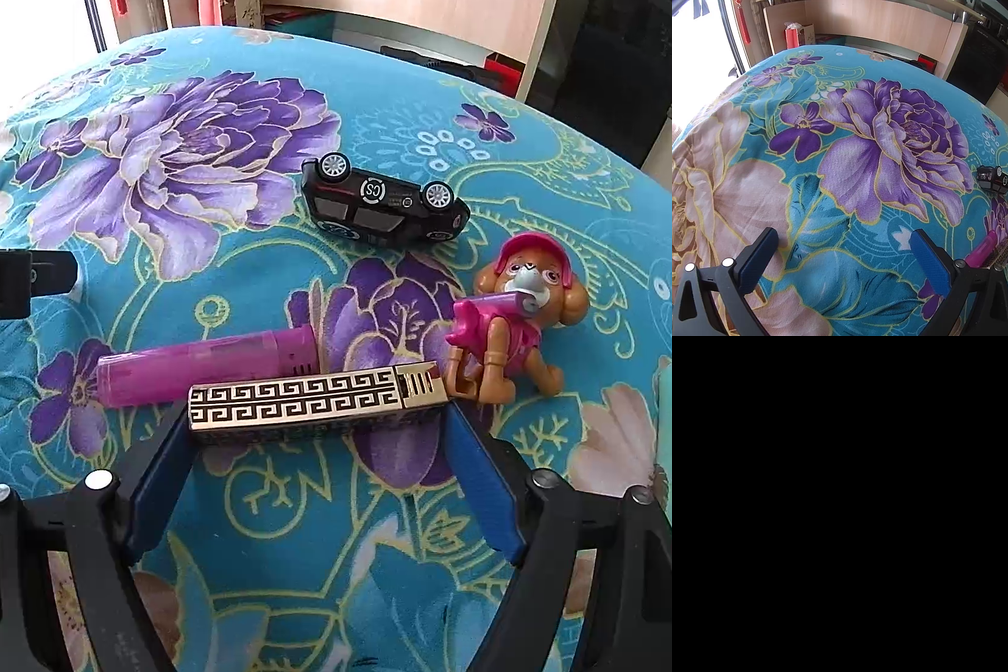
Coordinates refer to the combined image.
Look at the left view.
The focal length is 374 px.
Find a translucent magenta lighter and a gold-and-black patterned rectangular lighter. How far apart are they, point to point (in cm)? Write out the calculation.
Translucent magenta lighter: pixel (205, 368), depth ≈ 12.2 cm
Gold-and-black patterned rectangular lighter: pixel (314, 405), depth ≈ 10.9 cm
Difference across the image ≈ 3.8 cm
Depth difference = 12.2 - 10.9 = 1.3 cm
Distance = √(difference across the image² + depth difference²) = √(3.8² + 1.3²) = 4.0 cm
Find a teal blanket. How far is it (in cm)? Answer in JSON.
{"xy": [259, 527], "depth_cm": 10.1}
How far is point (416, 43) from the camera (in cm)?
121.7
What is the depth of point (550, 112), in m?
0.86
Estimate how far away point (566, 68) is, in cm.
72.2
